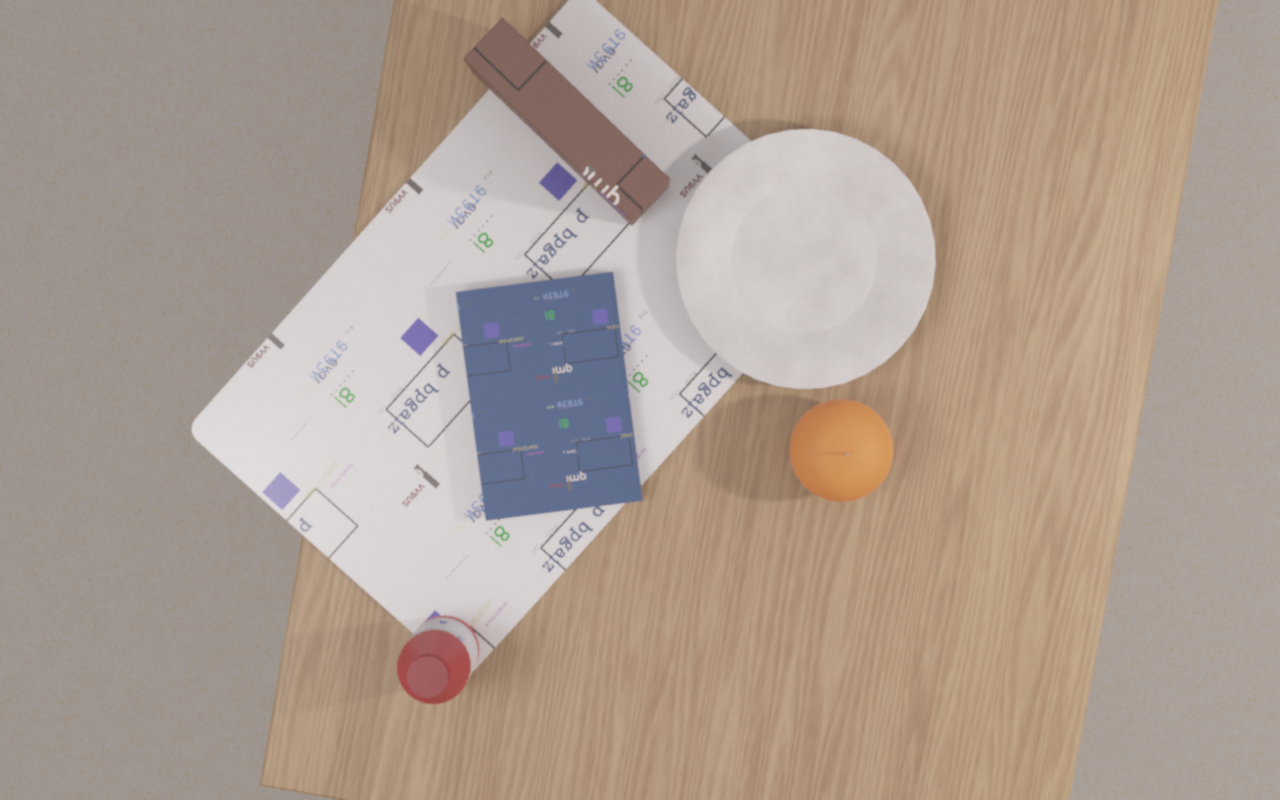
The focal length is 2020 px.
The estimated depth of the box at (x=567, y=121) from the camera is 5 feet.
Seen from the camera, the bottle at (x=438, y=659) lies at a depth of 5 feet.
The plate at (x=805, y=258) sits 5 feet from the camera.
Measured from the camera, the book at (x=549, y=396) is 5 feet away.
